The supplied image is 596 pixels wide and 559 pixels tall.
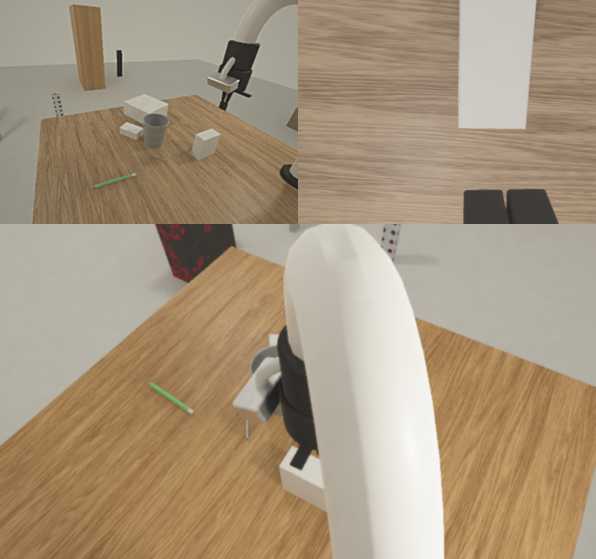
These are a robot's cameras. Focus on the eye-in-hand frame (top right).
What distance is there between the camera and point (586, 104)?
268 mm

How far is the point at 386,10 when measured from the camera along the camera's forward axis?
250 millimetres

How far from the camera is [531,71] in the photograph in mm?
261

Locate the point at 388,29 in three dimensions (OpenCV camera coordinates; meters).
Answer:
(-0.042, -0.060, 0.254)

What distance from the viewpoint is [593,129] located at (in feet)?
0.90

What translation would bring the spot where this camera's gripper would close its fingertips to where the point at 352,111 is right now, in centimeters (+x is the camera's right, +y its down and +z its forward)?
(-9.0, -2.5, 18.1)

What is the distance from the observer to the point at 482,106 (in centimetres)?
18.3

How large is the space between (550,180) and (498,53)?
16.0 centimetres

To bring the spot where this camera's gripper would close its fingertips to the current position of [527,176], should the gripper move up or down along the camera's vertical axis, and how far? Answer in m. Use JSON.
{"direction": "down", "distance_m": 0.031}

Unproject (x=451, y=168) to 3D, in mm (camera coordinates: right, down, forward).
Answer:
(4, 47, 291)

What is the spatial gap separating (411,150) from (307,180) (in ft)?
0.30

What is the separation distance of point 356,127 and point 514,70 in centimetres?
15.4

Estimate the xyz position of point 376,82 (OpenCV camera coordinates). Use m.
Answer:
(-0.054, -0.022, 0.268)

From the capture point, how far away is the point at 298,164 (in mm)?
294

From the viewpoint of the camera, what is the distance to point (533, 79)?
10.35 inches

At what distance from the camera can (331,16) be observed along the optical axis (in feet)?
0.83

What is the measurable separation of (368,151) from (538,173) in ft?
0.47

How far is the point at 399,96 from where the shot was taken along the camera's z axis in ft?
0.89

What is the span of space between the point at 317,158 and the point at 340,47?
9.6cm

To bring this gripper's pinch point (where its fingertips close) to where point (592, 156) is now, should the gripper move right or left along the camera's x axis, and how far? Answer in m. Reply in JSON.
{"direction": "right", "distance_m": 0.106}

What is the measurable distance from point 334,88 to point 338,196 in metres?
0.10
